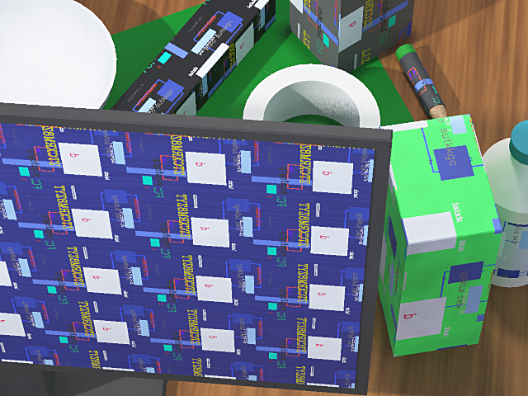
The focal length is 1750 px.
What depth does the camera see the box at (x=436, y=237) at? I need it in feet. 3.8
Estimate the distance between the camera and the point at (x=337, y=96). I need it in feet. 4.6
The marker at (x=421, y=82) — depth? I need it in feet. 4.7
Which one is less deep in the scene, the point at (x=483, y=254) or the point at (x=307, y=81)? point at (x=483, y=254)
